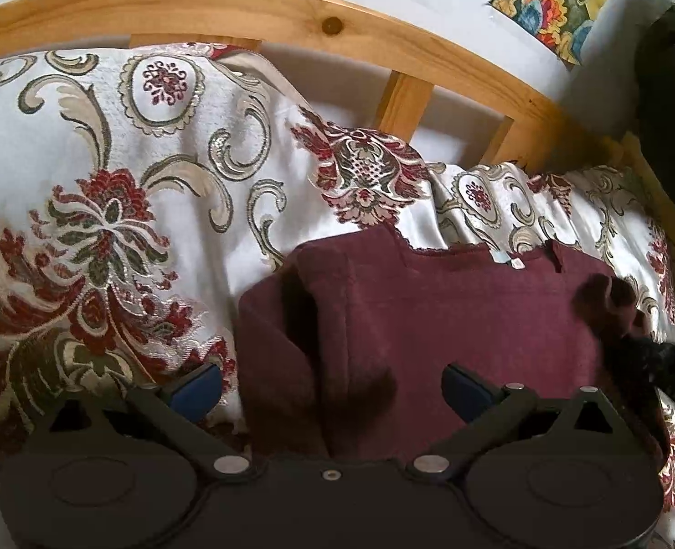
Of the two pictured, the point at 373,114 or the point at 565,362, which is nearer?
the point at 565,362

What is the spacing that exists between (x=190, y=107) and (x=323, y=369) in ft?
0.616

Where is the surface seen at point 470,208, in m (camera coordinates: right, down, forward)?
(0.138, -0.069, 0.331)

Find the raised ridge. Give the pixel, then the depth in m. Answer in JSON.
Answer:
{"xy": [333, 319], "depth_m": 0.161}

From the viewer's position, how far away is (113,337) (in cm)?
12.1

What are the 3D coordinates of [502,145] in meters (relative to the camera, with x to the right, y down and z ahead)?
(0.231, -0.181, 0.412)

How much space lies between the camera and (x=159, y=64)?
0.587 feet

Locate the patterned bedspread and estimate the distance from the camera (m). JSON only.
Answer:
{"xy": [100, 188], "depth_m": 0.139}

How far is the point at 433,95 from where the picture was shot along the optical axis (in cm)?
35.1

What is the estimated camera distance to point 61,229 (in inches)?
4.54

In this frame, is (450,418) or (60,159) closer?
(60,159)

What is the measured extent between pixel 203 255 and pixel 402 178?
0.713 ft

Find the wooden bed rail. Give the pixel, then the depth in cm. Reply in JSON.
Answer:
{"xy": [282, 10], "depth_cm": 22.8}

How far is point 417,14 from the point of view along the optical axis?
312mm

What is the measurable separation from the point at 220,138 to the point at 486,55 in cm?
39.1

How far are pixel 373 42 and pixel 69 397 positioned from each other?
34.6cm

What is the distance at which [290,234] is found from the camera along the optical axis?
0.802 feet

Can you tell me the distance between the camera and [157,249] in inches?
6.09

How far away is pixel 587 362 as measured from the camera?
244 millimetres

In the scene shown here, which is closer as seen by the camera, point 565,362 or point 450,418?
point 450,418

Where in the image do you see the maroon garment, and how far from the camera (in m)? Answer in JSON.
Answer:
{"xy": [456, 316], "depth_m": 0.222}
